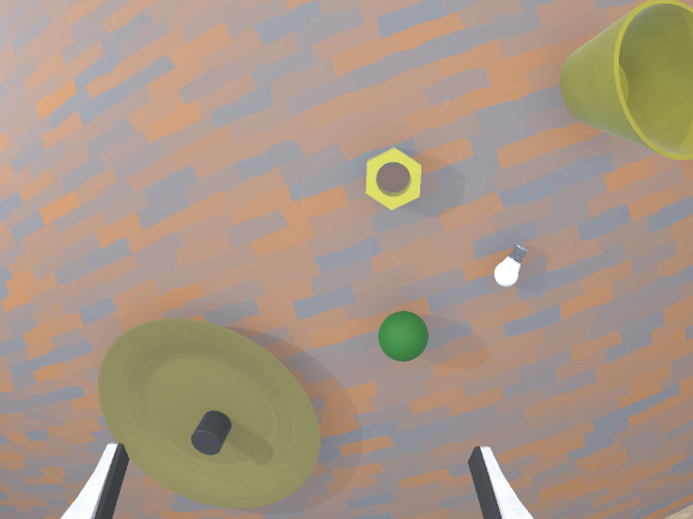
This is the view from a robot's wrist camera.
From the viewpoint of this photo, the bulb at x=510, y=267 is 33.5 centimetres away.
Measured from the camera, the closer of the nut at x=399, y=195 and the plate at x=195, y=382 is the nut.
The distance from the plate at x=195, y=382 to the cup at x=655, y=80 is 46.3 centimetres.
Between the cup at x=655, y=80 and the spot at pixel x=279, y=388, the more distant from the lens is the spot at pixel x=279, y=388.
Of the pair the spot at pixel x=72, y=476 and the spot at pixel x=609, y=279, the one farther out is the spot at pixel x=72, y=476.
The vector from the ball at x=402, y=336 to the cylinder at x=211, y=433 has a length of 19.6 centimetres.
